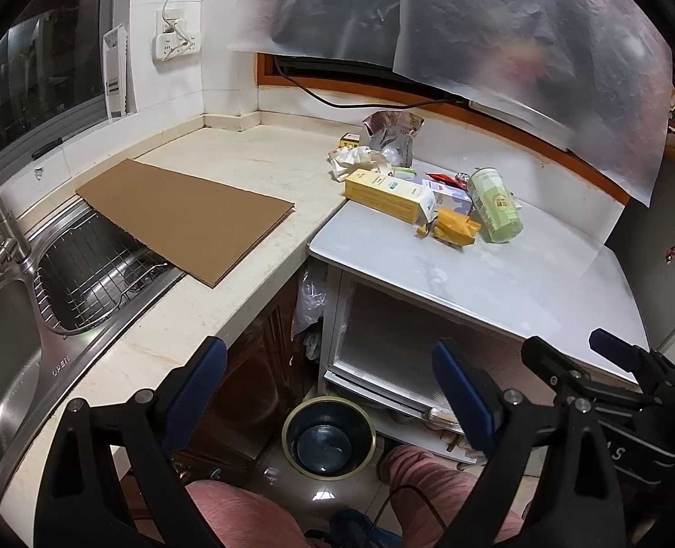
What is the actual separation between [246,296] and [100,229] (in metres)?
0.36

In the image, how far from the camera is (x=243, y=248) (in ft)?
1.03

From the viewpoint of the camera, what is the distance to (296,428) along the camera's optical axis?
0.76 meters

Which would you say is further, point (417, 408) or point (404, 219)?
point (417, 408)

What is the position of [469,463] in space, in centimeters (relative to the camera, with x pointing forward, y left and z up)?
(66.0, -42.4, -61.1)

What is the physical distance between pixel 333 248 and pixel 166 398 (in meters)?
0.29

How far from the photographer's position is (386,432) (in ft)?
2.47

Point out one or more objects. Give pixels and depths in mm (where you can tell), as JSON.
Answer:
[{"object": "dark bin", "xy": [329, 440], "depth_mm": 837}, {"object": "flat cardboard sheet", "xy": [185, 215], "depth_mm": 353}, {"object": "yellow carton", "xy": [390, 194], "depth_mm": 380}, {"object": "steel sink", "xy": [69, 283]}, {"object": "foil bag", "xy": [390, 131], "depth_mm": 474}, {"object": "crumpled orange wrapper", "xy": [455, 224], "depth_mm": 347}]

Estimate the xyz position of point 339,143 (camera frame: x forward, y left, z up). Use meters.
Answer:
(0.584, -0.005, 0.299)

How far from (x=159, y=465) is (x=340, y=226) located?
354mm

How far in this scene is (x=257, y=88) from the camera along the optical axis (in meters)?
0.64

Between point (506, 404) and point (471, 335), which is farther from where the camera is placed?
point (471, 335)

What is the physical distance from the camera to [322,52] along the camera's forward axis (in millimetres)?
462

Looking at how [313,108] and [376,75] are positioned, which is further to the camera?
[313,108]

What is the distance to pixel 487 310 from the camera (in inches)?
11.47

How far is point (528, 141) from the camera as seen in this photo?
43.0cm

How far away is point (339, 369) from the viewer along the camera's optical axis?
1.875ft

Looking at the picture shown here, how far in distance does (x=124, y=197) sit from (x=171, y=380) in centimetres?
49.1
